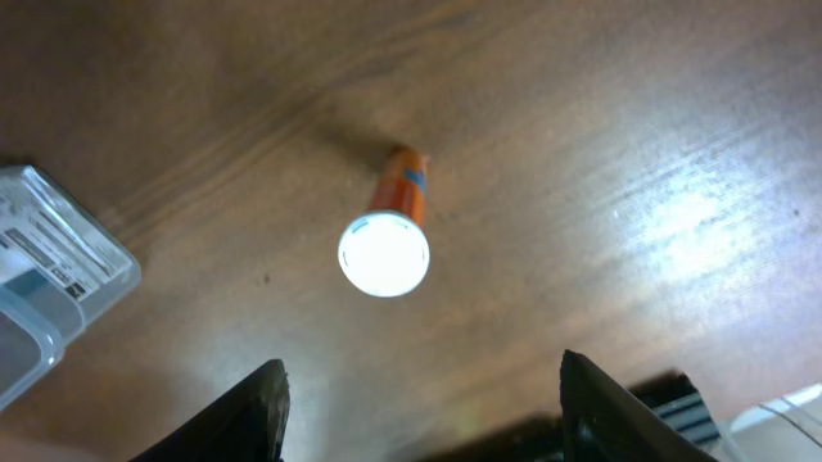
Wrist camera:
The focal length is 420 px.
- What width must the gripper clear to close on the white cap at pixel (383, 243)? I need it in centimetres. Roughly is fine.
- Approx. 3 centimetres.
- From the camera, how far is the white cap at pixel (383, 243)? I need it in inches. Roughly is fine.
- Approx. 6 inches.
